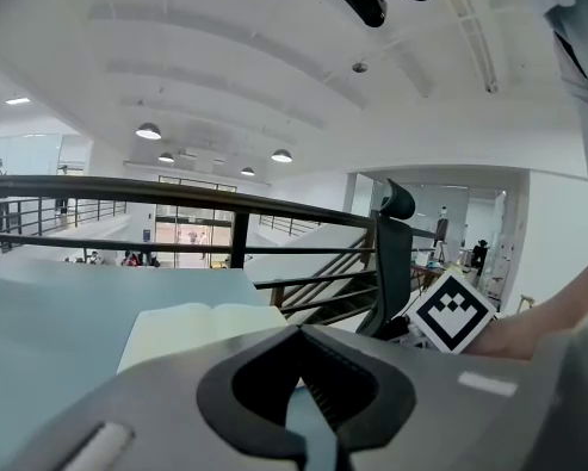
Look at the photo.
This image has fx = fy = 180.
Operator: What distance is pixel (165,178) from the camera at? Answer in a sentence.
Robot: Pixel (165,178) has a depth from the camera of 555 centimetres.
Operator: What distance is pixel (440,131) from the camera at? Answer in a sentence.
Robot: Pixel (440,131) has a depth from the camera of 231 centimetres.
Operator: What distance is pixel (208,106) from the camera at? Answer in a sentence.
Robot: Pixel (208,106) has a depth from the camera of 395 centimetres.
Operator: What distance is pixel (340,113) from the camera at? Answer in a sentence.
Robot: Pixel (340,113) has a depth from the camera of 401 centimetres.
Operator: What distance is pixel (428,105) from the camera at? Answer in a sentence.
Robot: Pixel (428,105) has a depth from the camera of 241 centimetres.
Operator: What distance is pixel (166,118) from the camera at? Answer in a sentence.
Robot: Pixel (166,118) has a depth from the camera of 408 centimetres.
